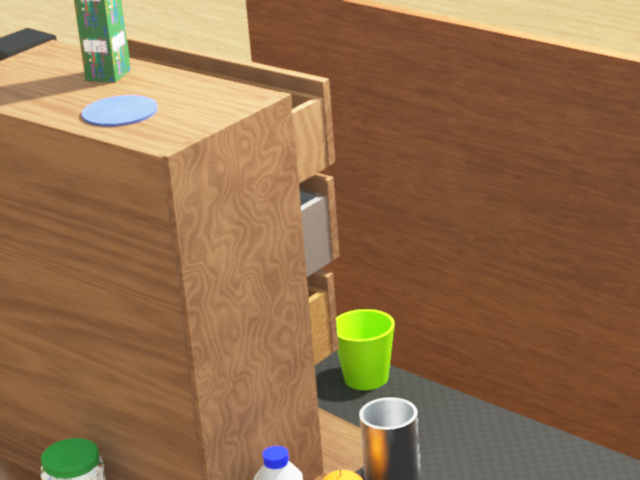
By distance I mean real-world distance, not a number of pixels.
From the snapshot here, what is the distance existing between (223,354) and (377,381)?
0.441 meters

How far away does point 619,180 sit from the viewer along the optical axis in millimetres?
2212

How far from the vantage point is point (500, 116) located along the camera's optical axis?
91.04 inches

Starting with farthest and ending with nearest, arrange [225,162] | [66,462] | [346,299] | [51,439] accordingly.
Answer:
[346,299] → [51,439] → [66,462] → [225,162]

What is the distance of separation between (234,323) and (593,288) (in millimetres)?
640

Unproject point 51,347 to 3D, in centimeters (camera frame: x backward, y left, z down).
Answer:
(-202.7, 33.3, 13.3)

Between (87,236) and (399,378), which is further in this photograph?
(399,378)

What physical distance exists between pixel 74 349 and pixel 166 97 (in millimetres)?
335

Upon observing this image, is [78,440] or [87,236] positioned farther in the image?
[78,440]

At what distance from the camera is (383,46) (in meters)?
2.415

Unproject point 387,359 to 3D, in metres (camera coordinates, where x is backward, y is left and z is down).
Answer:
(-2.286, -0.095, 0.167)

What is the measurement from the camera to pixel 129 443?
78.76 inches

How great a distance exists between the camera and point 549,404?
2463mm

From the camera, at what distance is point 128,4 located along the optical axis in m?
6.291

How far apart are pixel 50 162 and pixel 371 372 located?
0.616 m

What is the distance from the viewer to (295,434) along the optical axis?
6.729 feet

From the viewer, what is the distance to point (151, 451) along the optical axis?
1.977 metres

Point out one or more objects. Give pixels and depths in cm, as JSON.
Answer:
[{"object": "jar", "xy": [72, 461], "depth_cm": 197.8}, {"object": "mug", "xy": [390, 440], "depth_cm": 201.4}]
